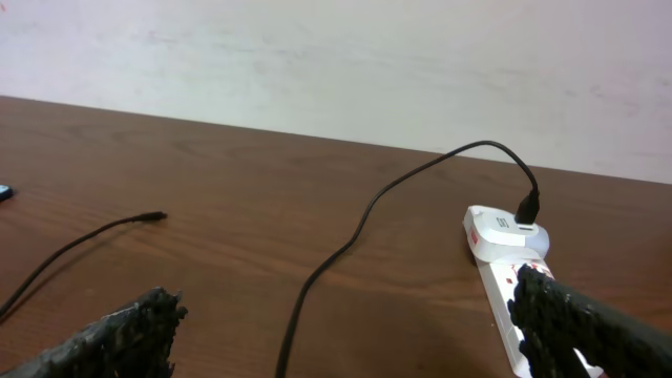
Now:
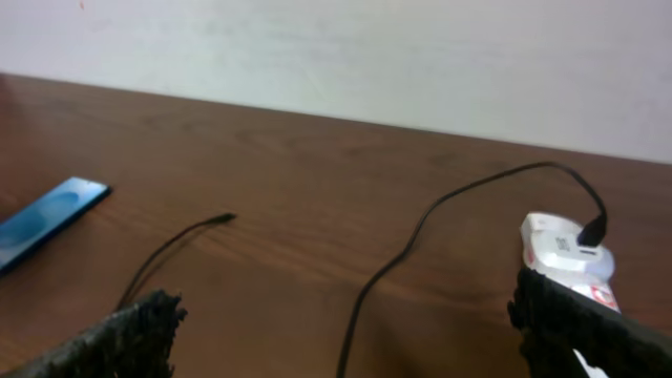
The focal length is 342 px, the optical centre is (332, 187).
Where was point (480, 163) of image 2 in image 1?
[420, 171]
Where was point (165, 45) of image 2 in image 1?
[98, 54]
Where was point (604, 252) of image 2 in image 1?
[539, 228]
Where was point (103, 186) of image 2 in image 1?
[4, 187]
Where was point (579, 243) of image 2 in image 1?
[516, 221]
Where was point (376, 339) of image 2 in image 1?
[322, 329]
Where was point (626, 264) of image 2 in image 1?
[557, 250]
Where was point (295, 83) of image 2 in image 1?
[238, 96]
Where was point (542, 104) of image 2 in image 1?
[471, 118]
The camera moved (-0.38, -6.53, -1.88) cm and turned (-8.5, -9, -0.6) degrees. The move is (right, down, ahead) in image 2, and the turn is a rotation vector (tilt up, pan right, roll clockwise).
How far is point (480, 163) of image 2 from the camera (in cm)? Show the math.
In image 1: (420, 171)
Lens distortion: small
Without the rotation = (420, 171) rotated by (8.5, 9, 0.6) degrees = (483, 118)
Shift in y = 118 - 163 = -45 px
Pixels from centre = 118 - 187 = -69 px
Depth = (focal length × move down - pixels from centre × move ahead) / shift = (342 × (-6.53) - (-69) × (-1.88)) / (-45) = (-2233.26 - 129.72) / (-45) = -2362.98 / (-45) = 52.5 cm
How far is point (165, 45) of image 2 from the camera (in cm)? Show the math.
In image 1: (98, 54)
Lens distortion: small
Without the rotation = (98, 54) rotated by (8.5, 9, 0.6) degrees = (159, 5)
Shift in y = 5 - 45 = -40 px
Pixels from centre = 5 - 187 = -182 px
Depth = (focal length × move down - pixels from centre × move ahead) / shift = (342 × (-6.53) - (-182) × (-1.88)) / (-40) = (-2233.26 - 342.16) / (-40) = -2575.42 / (-40) = 64.4 cm
